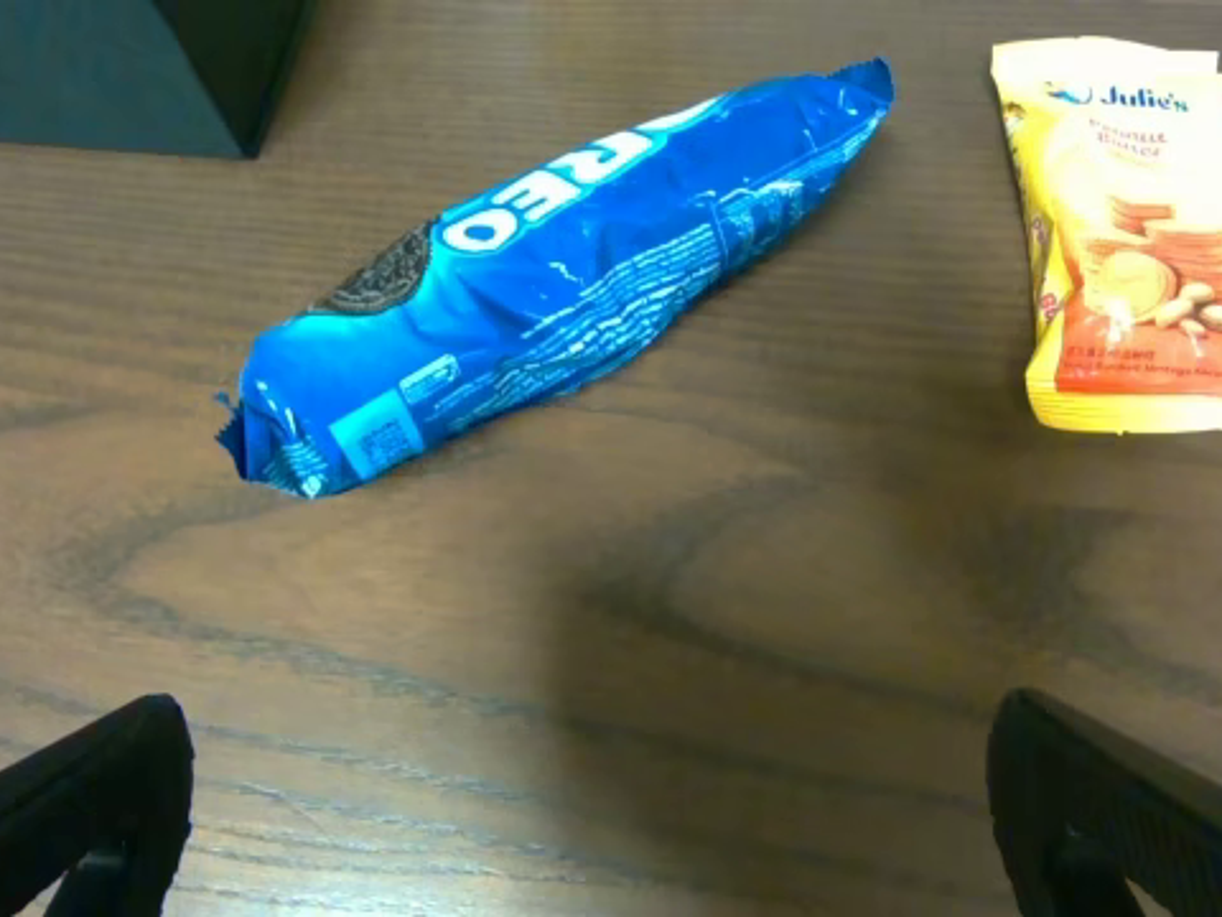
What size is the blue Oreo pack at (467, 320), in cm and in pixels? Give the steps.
True size ≈ 17.2 cm
Opposite edges: (219, 438), (877, 126)
Size in pixels = √((877 - 219)² + (438 - 126)²) = 728 px
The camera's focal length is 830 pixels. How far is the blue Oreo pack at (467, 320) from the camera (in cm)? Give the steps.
Depth = focal length × true size / size in pixels = 830 × 17.2 / 728 = 19.6 cm
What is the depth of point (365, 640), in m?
0.199
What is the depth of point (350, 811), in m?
0.184
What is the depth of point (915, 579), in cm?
19.7
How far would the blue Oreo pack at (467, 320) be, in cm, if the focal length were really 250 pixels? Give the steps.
Depth = focal length × true size / size in pixels = 250 × 17.2 / 728 = 5.9 cm
